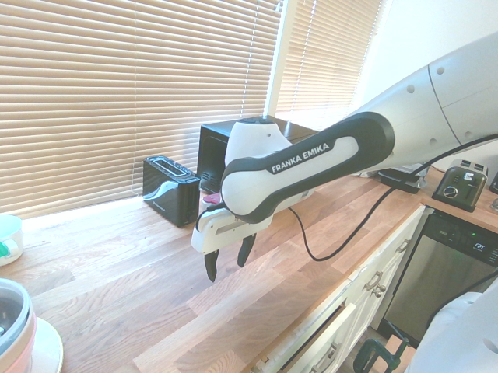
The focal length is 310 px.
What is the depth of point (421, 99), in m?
0.334
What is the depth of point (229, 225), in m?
0.607
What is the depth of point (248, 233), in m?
0.661
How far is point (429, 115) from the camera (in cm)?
33.0
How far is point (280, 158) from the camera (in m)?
0.404
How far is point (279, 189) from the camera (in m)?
0.412
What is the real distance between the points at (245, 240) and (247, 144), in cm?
25.3
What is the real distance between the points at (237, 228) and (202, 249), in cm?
8.7
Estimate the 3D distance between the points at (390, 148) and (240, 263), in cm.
47.3
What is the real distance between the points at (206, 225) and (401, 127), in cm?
35.5
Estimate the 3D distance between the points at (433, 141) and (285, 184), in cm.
17.3
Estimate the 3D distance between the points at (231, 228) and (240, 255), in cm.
13.1
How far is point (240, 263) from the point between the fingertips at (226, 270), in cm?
4.0
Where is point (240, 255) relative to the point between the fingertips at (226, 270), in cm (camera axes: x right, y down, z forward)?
3.1, -3.1, 1.9
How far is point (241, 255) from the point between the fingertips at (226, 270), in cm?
4.8
